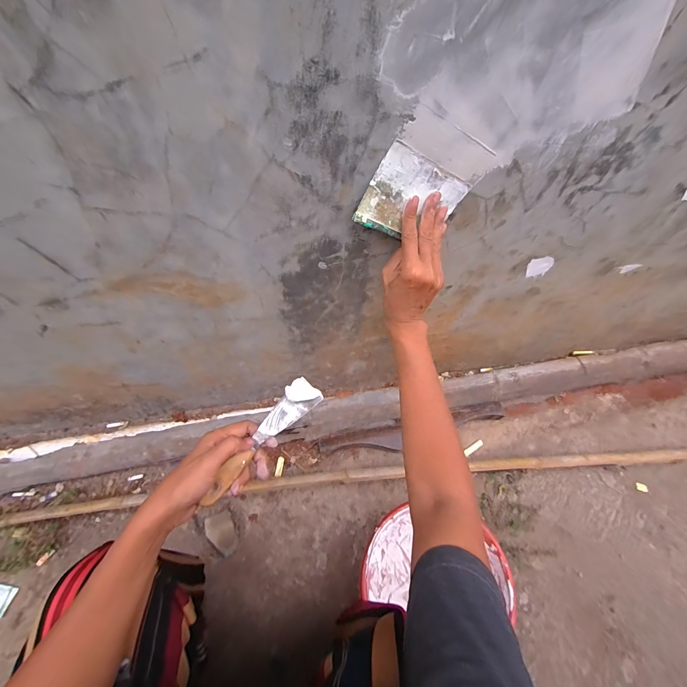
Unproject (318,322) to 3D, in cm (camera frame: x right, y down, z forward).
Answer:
(-4.0, -3.4, 54.8)

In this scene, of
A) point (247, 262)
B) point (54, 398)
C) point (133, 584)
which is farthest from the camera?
point (54, 398)

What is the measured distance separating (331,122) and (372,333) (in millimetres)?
361

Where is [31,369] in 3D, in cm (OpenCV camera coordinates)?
(-47.3, 3.9, 50.4)

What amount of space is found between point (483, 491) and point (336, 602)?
371mm

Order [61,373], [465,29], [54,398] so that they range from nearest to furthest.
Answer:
[465,29], [61,373], [54,398]

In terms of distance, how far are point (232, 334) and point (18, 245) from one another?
10.18 inches

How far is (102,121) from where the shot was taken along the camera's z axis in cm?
26.7

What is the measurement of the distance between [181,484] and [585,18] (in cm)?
53.7

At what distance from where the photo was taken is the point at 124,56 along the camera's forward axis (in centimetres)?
23.8

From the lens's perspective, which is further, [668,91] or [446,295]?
[446,295]

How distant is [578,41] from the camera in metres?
0.285

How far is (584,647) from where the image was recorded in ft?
1.994

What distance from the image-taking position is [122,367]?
54.8 centimetres

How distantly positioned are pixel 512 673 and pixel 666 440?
0.916 metres

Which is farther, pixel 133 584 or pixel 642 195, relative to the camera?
pixel 642 195

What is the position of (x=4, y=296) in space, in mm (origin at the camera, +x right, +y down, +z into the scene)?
(-389, -54, 382)

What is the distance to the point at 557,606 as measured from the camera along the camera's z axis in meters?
0.633

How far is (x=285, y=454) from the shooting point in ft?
2.395

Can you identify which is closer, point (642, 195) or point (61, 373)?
point (642, 195)

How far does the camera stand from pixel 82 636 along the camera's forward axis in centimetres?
29.3

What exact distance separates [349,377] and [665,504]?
754 mm

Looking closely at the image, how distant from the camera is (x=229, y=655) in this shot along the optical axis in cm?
57.7
